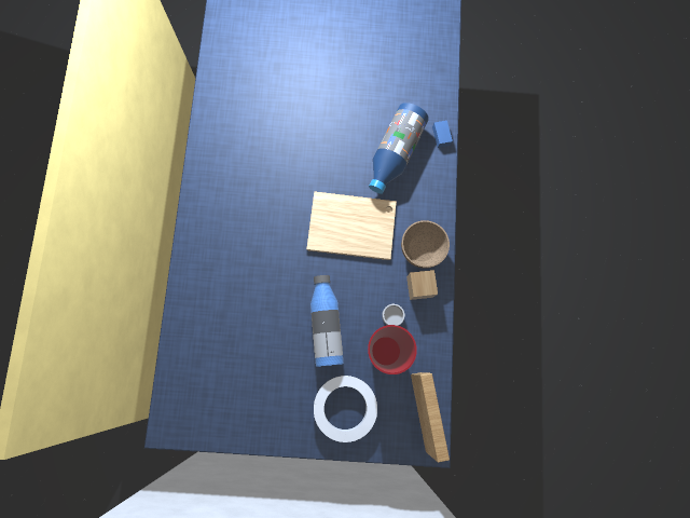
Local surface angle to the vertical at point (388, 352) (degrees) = 90°
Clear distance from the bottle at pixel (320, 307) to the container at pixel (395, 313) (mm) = 81 millimetres
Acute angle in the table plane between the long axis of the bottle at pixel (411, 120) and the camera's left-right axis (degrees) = 64°
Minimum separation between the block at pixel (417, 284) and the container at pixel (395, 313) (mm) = 24 millimetres
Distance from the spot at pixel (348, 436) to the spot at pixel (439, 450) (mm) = 163 millimetres
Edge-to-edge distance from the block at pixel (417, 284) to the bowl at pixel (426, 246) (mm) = 6 millimetres
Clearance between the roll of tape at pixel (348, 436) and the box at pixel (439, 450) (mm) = 72 millimetres
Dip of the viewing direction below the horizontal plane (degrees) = 78°
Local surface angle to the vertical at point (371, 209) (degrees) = 90°
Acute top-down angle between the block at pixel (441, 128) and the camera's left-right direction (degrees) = 78°
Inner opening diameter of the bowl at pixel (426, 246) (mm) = 83 millimetres
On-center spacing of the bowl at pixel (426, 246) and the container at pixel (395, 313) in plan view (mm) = 140 millimetres
